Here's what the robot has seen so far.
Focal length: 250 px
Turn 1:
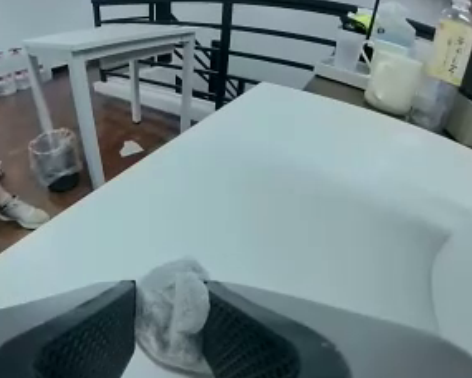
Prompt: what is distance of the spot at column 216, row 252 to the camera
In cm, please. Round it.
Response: 15 cm

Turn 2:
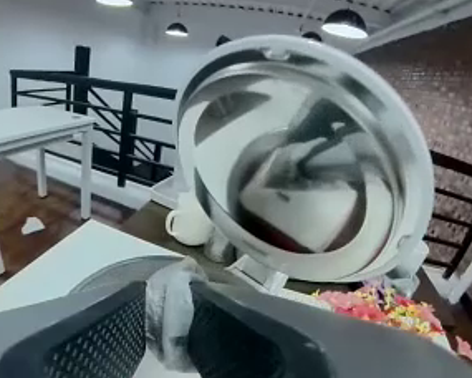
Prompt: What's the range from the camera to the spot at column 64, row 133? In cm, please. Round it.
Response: 114 cm

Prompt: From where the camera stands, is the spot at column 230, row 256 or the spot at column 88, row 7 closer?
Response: the spot at column 230, row 256

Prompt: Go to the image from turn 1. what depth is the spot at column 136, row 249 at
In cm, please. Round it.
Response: 14 cm

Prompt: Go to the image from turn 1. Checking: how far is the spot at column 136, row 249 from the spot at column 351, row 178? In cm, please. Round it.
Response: 19 cm

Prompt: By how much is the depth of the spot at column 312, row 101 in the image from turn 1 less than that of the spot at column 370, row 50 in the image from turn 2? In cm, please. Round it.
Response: 426 cm

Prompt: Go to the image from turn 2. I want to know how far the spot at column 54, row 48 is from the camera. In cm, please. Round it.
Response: 315 cm

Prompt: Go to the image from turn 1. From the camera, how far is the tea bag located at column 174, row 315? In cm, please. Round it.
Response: 11 cm

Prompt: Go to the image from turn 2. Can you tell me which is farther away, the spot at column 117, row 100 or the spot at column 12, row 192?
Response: the spot at column 117, row 100

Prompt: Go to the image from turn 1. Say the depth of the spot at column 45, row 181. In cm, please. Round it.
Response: 103 cm

